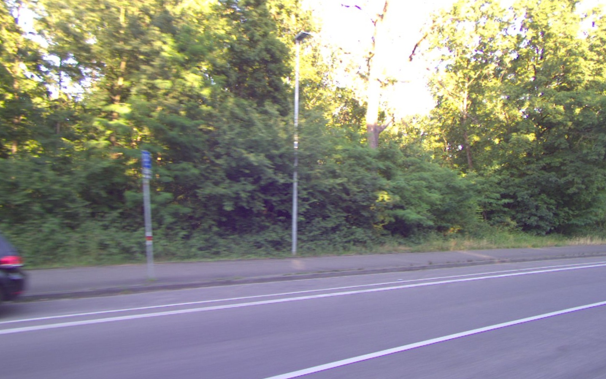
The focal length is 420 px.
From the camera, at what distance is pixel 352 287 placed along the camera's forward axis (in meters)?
10.1

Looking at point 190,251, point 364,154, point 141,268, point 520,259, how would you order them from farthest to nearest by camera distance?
point 364,154 > point 520,259 > point 190,251 > point 141,268

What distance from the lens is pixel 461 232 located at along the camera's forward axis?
1020 inches

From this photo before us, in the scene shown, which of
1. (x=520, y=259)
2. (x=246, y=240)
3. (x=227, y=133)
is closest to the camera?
(x=227, y=133)

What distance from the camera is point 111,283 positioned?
30.7 ft

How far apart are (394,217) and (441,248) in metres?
2.76

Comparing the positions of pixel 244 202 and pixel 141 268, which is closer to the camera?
pixel 141 268

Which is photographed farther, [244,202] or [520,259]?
[520,259]

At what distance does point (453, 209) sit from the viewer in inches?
1080

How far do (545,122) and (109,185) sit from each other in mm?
32275

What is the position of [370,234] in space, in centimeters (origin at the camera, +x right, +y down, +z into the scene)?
(325, 211, 2049)

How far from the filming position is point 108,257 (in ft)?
40.4

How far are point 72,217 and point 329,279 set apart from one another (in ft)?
30.0

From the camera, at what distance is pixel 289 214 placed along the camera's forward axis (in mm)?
19957

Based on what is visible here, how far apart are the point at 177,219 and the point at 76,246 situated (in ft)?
13.5

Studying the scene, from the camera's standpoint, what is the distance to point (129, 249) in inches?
507

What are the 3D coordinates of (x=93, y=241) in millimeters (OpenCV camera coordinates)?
(-6484, 1540, 12257)

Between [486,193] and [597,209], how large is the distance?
12644mm

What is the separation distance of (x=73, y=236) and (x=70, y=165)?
2.50m

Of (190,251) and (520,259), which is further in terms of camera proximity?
(520,259)

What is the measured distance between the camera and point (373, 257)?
16812 mm

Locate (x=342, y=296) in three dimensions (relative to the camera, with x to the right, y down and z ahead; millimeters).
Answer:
(818, 2162, 8774)

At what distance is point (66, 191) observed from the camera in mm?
13214
